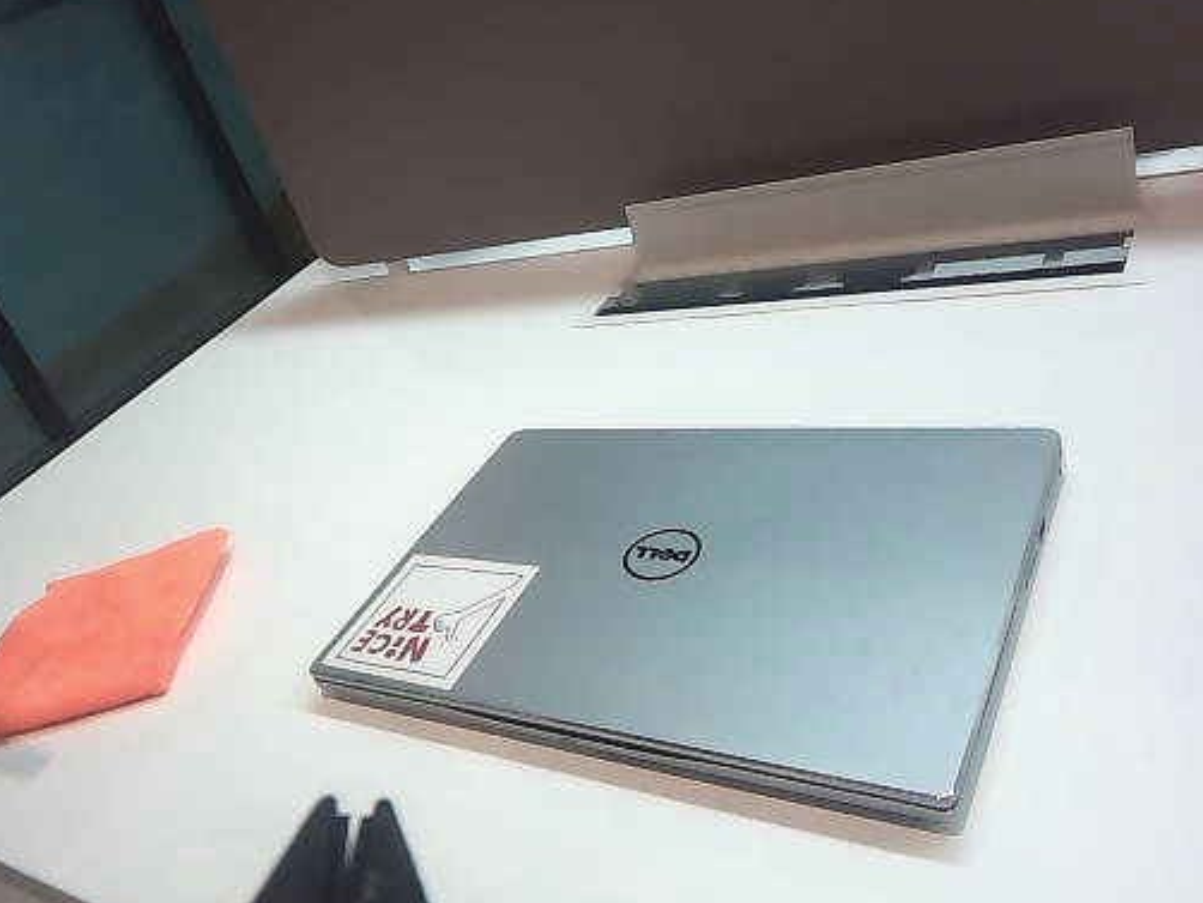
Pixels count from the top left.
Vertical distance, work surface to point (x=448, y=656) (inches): 0.8
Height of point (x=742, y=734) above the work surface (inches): 0.8
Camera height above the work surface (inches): 13.6
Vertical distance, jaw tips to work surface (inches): 10.9
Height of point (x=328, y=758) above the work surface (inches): 0.0
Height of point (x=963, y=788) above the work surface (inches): 0.6
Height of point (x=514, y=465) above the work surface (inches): 0.8
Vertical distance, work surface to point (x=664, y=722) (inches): 0.8
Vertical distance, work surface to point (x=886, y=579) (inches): 0.8
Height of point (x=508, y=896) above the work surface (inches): 0.0
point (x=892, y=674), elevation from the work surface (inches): 0.8
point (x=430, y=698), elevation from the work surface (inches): 0.7
